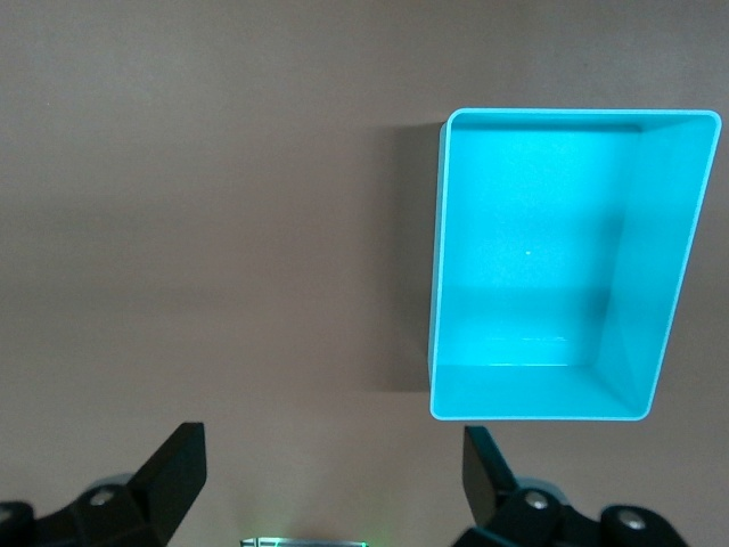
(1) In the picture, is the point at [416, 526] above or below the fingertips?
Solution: The point at [416, 526] appears below the fingertips in the picture.
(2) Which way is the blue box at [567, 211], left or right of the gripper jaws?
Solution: It's right for the blue box at [567, 211].
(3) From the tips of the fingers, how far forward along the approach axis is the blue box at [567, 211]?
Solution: Still 34.6 centimeters.
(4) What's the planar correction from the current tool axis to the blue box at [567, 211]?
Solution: The gripper should go 24.2 centimeters right and 9.3 centimeters up.
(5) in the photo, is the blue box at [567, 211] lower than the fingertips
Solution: No.
